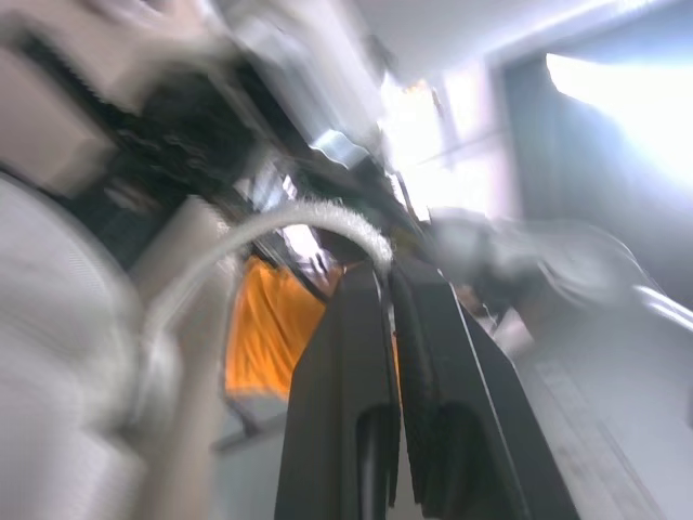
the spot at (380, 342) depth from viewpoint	7 centimeters.
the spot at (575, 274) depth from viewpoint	32 centimeters.
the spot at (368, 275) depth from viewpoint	8 centimeters.
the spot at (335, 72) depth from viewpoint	11 centimeters.
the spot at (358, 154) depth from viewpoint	13 centimeters.
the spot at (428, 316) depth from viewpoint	7 centimeters.
